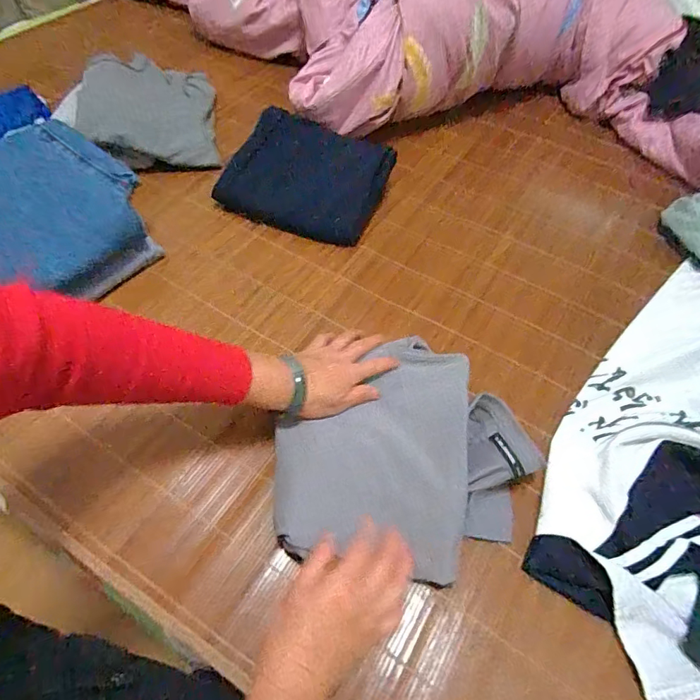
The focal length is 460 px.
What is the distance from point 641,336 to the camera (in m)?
0.593

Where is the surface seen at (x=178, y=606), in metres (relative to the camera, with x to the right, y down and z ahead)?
(-0.159, 0.239, 0.425)

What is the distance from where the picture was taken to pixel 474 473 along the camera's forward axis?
1.530ft

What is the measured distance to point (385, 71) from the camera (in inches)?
28.14

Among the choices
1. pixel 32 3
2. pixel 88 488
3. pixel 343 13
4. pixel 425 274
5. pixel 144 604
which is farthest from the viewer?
pixel 32 3

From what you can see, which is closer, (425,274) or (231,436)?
(231,436)

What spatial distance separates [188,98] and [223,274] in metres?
0.417

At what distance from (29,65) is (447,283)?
107.6 centimetres

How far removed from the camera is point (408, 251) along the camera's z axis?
68.0cm

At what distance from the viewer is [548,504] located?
0.471 meters

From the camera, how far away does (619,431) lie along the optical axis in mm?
511

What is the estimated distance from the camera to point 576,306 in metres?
0.627

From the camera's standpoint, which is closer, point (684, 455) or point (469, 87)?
point (684, 455)

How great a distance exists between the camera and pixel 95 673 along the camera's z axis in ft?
1.400

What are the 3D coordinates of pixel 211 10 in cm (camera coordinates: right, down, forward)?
(-29.1, -71.1, 95.6)

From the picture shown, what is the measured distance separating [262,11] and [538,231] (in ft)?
2.291

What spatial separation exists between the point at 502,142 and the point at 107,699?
3.179ft

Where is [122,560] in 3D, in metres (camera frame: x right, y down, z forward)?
(-0.221, 0.204, 0.442)

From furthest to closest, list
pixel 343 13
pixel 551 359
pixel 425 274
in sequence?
pixel 343 13, pixel 425 274, pixel 551 359

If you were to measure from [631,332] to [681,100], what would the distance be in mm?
508

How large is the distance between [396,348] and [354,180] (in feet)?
1.027

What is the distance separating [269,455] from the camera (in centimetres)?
50.4

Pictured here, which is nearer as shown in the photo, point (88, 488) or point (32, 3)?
point (88, 488)
